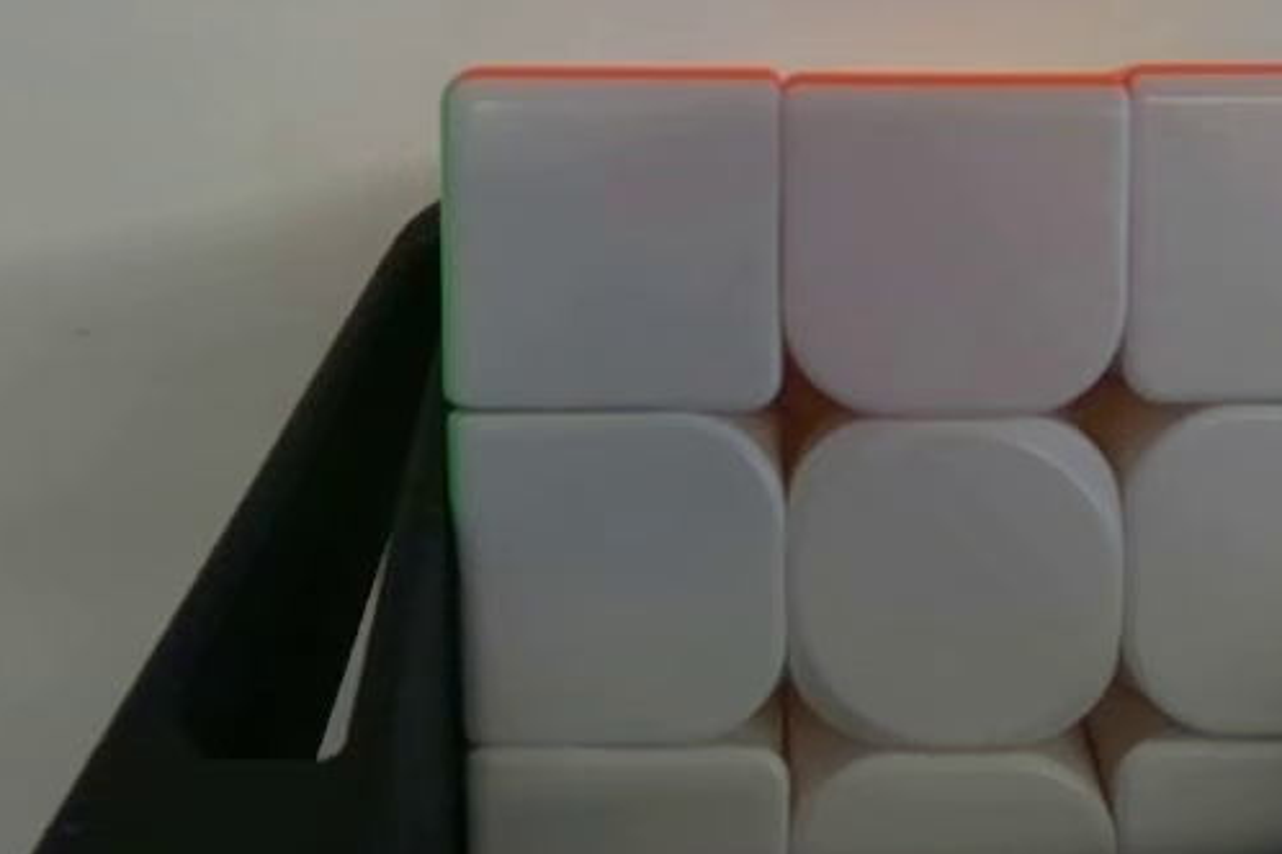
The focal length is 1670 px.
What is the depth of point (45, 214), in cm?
15.4
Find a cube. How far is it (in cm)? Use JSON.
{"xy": [951, 556], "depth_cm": 10.1}
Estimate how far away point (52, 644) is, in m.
0.156
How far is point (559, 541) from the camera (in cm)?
10.2
